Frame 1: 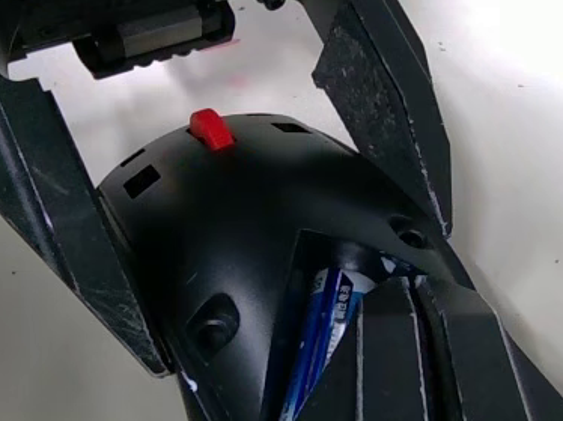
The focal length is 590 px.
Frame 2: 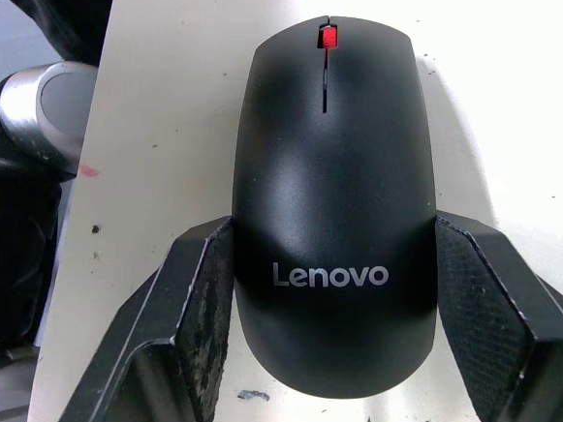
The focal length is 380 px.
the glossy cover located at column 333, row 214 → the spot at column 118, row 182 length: 0.091 metres
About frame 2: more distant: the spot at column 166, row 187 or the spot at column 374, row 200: the spot at column 166, row 187
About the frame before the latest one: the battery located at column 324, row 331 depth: 0.095 metres
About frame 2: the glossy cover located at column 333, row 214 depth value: 0.084 metres
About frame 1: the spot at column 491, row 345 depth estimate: 0.071 metres
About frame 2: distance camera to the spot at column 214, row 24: 0.150 metres
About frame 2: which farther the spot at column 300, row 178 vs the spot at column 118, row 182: the spot at column 118, row 182
